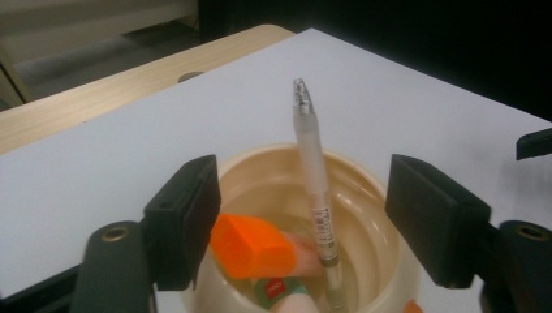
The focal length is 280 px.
Input: What is the Euclidean distance between the orange marker at pixel [254, 247] and the cup at pixel [371, 218] (centimeters)? Reply in plain English.
Output: Straight line: 7.2 centimeters.
Input: closer to camera: the surface at [344, 73] or the translucent white pen at pixel [313, 170]? Reply in plain English.
Output: It looks like the translucent white pen at pixel [313, 170] is nearer.
Input: Between the surface at [225, 215] and the surface at [327, 166], which is nearer the lens? Reply in plain English.
Output: The surface at [225, 215], by the look of it.
Input: The surface at [133, 234] or the orange marker at pixel [254, 247], farther from camera? Reply in plain English.
Output: The orange marker at pixel [254, 247] is the farther one.
Input: Tell me the distance from the viewpoint to the cup at pixel [371, 218]. In centimeters, please. Reply in plain English.
Output: It's 14.4 centimeters away.
